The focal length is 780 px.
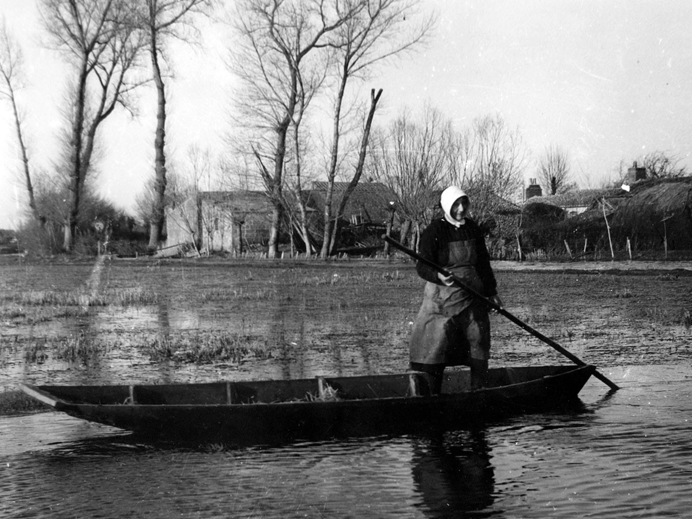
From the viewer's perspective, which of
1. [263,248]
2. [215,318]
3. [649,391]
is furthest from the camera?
[263,248]

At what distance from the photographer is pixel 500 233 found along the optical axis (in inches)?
1594

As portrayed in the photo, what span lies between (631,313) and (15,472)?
1192cm

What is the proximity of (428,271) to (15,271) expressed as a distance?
2578cm

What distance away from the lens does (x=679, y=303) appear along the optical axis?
53.1 ft

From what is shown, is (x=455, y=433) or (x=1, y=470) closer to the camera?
(x=1, y=470)

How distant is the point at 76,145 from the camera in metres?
43.8

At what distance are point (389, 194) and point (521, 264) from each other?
927 centimetres

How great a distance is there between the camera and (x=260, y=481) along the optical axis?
18.5ft

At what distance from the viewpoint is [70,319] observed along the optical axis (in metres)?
14.1

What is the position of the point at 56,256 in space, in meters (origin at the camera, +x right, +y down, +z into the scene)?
(-15.38, -0.17, 41.12)

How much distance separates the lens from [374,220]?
5153 cm

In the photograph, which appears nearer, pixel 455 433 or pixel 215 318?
pixel 455 433

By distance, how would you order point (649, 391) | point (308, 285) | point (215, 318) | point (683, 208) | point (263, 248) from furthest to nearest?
point (263, 248)
point (683, 208)
point (308, 285)
point (215, 318)
point (649, 391)

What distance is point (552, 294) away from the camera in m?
18.3

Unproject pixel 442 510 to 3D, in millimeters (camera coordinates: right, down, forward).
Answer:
(630, 1638, 5055)

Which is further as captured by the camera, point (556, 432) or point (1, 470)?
point (556, 432)

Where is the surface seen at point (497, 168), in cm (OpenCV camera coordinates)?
(710, -426, 3634)

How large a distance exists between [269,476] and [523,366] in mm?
3630

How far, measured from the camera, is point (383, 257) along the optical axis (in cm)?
4041

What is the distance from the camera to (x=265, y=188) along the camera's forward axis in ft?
136

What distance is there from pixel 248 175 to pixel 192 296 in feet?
75.9

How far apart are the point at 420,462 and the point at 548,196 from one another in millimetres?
59348
